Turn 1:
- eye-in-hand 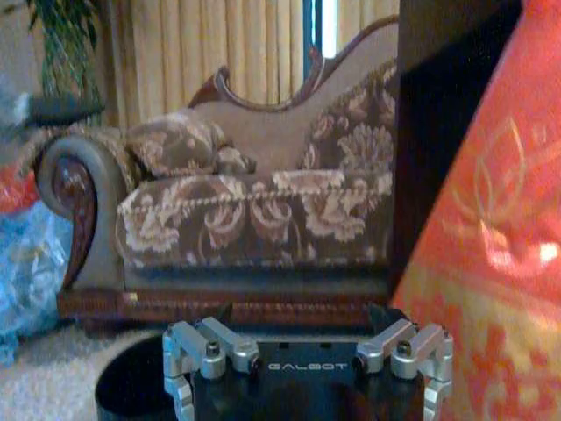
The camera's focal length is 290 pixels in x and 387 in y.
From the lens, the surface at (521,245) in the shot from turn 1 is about sixteen centimetres away.
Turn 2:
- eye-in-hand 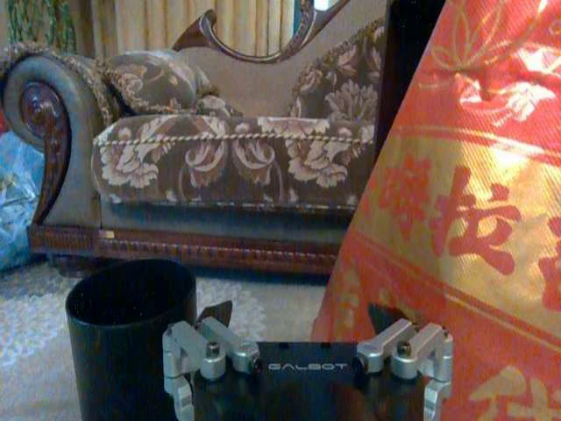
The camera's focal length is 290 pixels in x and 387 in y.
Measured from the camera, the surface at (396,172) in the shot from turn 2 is twenty-one centimetres away.
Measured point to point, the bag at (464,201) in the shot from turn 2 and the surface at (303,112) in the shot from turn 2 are one hundred thirty-four centimetres apart.
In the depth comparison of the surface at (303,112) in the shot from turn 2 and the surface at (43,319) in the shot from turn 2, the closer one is the surface at (43,319) in the shot from turn 2.
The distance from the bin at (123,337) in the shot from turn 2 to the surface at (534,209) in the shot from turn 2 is fifty-two centimetres.
